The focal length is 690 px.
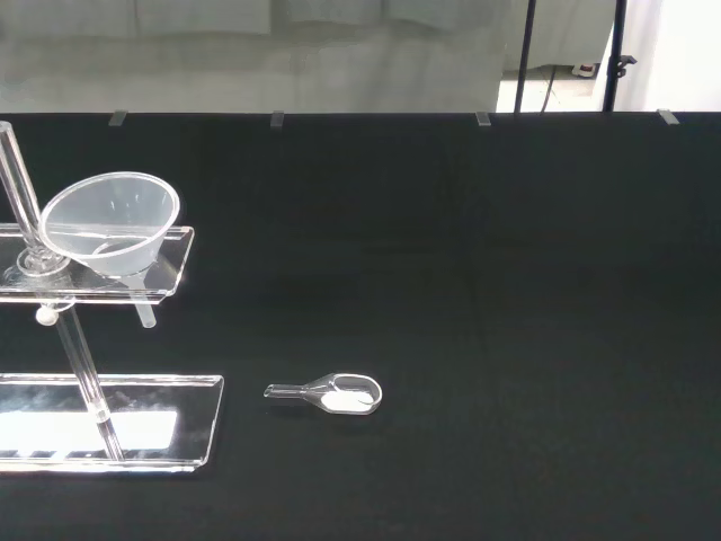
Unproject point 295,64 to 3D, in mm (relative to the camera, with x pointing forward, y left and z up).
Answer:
(1273, 125, 382)

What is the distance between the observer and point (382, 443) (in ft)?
1.951

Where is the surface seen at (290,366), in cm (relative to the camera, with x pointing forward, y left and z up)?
(65.9, 7.1, -9.1)

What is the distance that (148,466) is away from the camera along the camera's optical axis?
57.2 cm

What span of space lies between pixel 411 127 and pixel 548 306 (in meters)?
0.406

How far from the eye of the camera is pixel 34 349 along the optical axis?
2.195ft

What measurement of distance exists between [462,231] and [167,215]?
444mm

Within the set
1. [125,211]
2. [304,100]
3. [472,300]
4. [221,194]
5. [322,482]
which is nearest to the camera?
[125,211]

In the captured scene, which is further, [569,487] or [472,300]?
[472,300]

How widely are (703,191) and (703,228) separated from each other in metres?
0.088

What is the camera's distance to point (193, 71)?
49.95 inches

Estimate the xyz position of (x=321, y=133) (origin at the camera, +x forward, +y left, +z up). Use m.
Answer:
(1.006, 0.062, 0.202)

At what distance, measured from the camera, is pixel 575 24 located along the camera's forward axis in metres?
1.704

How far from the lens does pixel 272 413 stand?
616mm

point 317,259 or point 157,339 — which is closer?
point 157,339

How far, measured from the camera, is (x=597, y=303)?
29.06 inches

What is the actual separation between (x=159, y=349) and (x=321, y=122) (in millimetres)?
488

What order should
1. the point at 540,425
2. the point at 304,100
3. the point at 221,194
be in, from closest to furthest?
the point at 540,425 < the point at 221,194 < the point at 304,100

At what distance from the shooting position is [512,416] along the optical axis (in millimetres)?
620

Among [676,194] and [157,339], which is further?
[676,194]

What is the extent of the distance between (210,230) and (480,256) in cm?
32.2

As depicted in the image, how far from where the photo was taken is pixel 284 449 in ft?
1.928

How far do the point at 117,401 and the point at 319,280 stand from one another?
0.800 ft
